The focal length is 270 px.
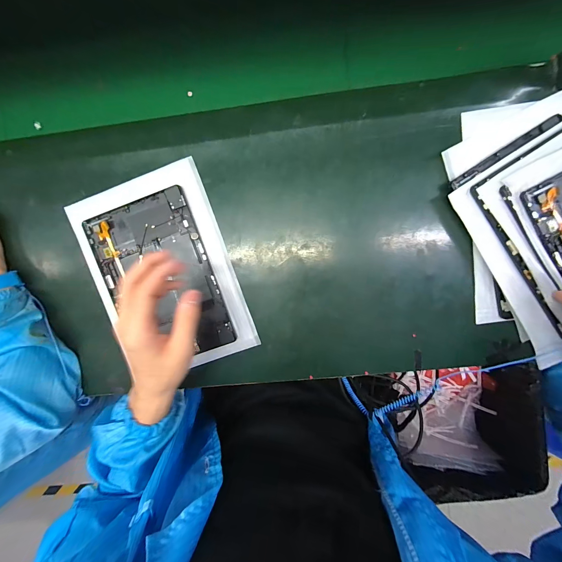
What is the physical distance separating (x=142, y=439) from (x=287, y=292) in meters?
0.241

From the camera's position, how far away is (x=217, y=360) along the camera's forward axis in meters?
0.395

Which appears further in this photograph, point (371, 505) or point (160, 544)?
point (371, 505)

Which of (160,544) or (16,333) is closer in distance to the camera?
(160,544)

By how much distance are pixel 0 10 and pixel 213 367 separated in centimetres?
101.3

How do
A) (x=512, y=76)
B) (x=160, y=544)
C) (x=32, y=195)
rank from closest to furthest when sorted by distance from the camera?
(x=160, y=544) < (x=512, y=76) < (x=32, y=195)

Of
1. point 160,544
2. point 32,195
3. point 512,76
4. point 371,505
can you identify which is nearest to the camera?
point 160,544

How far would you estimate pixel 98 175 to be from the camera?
0.388 m

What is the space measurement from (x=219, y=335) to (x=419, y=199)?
337 mm

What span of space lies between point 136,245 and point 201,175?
138mm

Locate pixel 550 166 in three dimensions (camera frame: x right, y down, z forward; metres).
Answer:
(0.326, -0.139, 0.325)

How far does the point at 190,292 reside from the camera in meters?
0.265

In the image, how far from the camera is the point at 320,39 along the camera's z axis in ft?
1.784

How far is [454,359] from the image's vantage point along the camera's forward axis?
378 mm

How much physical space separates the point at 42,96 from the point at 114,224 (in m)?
0.716

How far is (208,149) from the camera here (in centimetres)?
37.1

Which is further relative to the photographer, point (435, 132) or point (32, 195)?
point (32, 195)

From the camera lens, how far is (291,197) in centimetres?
37.3

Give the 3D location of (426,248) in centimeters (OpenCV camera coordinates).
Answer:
(20.0, -4.5, 36.9)

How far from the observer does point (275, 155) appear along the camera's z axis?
0.368 m

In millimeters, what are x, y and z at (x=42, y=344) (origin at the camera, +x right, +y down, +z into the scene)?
(-326, 87, 367)

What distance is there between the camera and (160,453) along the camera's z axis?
11.53 inches

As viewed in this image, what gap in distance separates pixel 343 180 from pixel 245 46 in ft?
1.346
